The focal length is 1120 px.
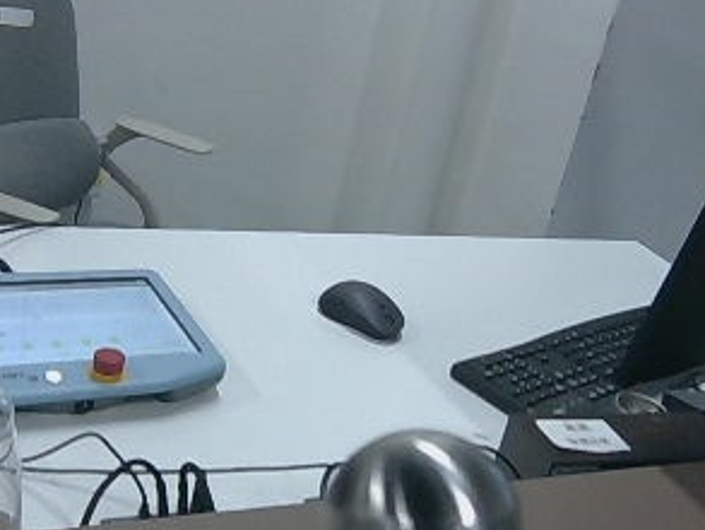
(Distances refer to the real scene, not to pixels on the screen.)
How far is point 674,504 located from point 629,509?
0.158 feet

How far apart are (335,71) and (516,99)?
1.800 feet

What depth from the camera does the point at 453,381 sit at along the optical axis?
48.68 inches

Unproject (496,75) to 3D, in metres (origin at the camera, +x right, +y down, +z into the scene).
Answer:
(0.336, -0.439, 2.640)

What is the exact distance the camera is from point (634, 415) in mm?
1098

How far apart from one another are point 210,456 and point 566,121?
1654mm

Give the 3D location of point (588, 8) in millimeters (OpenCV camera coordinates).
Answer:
(498, -540, 2400)

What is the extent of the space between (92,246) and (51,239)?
48mm

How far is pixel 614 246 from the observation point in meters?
1.784

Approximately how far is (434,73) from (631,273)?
1.256m

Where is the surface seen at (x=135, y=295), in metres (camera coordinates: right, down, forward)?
(-0.232, 0.032, 1.199)

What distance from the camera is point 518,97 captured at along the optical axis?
8.488 ft

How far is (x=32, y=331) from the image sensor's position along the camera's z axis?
3.541ft

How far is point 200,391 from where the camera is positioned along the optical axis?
3.576ft

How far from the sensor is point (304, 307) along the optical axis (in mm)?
1330

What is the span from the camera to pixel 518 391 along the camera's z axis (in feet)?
3.981

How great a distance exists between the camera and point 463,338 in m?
1.342
